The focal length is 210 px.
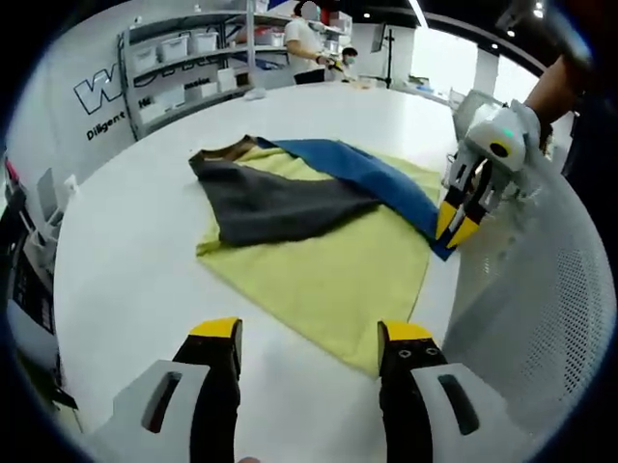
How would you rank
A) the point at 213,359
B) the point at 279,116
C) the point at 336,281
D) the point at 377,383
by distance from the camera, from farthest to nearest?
the point at 279,116
the point at 336,281
the point at 377,383
the point at 213,359

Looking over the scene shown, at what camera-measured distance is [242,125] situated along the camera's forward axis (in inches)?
20.96

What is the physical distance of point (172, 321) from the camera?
0.152 m

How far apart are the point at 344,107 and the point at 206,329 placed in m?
0.828

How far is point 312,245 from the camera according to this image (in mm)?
219

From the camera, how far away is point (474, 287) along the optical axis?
0.172 m

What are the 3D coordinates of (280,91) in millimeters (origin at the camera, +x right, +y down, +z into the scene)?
(-210, -907, 1097)

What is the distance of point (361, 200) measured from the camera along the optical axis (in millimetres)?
260

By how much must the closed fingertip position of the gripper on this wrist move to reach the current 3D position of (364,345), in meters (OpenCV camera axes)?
(0.045, 0.044, 0.022)

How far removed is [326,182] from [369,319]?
0.200 metres

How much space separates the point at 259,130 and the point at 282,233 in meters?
0.395

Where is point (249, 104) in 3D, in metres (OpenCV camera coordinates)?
(-0.296, -0.591, 0.796)

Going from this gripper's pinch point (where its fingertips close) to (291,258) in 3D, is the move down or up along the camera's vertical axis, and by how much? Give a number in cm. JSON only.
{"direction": "up", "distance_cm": 2.3}

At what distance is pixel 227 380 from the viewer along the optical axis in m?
0.060

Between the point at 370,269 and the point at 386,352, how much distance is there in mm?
124

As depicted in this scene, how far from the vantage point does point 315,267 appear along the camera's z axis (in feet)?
0.656

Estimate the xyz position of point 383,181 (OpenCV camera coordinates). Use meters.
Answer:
(0.096, -0.066, 0.261)

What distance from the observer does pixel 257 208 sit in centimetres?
24.8

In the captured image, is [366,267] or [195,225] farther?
[195,225]

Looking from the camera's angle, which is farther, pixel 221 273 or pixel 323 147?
pixel 323 147

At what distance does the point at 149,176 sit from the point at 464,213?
60.3 centimetres

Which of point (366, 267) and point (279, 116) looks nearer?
point (366, 267)

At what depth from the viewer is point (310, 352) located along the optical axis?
0.471 ft

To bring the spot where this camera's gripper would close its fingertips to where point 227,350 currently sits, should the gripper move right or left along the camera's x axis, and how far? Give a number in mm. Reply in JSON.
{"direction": "left", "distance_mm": 34}

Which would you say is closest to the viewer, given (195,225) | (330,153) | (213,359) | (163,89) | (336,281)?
(213,359)

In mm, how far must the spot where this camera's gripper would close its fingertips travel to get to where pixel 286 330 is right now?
51

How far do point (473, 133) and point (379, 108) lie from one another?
718 mm
